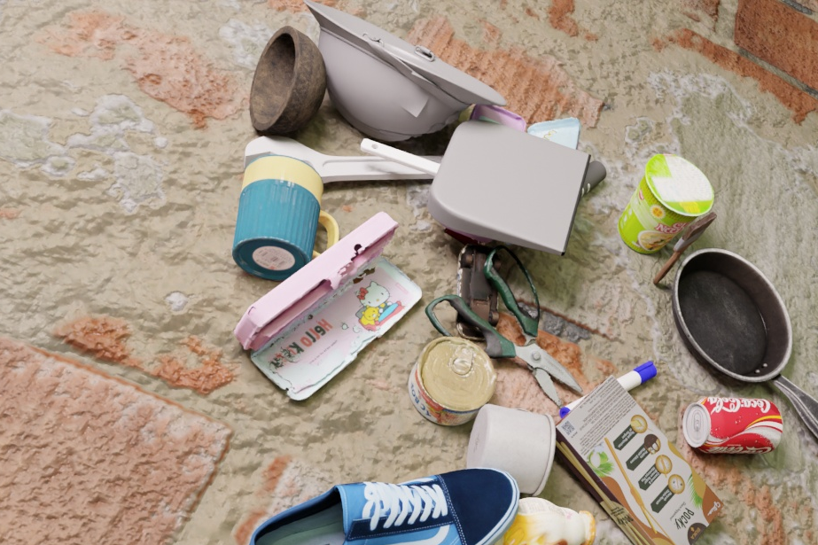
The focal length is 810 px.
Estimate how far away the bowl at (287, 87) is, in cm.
93.7
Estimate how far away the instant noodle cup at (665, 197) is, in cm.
106.1
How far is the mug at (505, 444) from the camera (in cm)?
82.3
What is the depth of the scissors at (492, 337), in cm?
91.3
